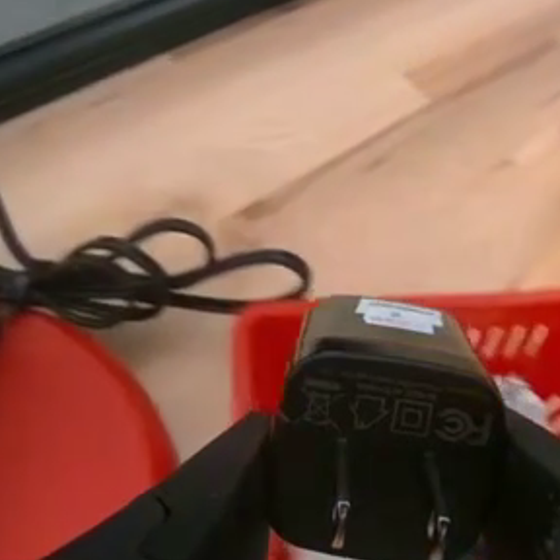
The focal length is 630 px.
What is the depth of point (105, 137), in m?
0.265
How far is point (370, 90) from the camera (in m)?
0.295
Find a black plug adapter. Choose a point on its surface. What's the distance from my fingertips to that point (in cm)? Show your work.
Where the fingertips would meet: pixel (377, 431), depth ≈ 11.0 cm
Black plug adapter: pixel (387, 426), depth ≈ 8.9 cm
Forward = object depth − fingertip depth = 8.9 − 11.0 = -2.1 cm
Right of the fingertips ≈ 0.0 cm
Down from the fingertips ≈ -0.4 cm
Total distance = √(forward² + right² + down²) = √((-2.1)² + 0.0² + (-0.4)²) = 2.1 cm
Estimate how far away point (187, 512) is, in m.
0.068
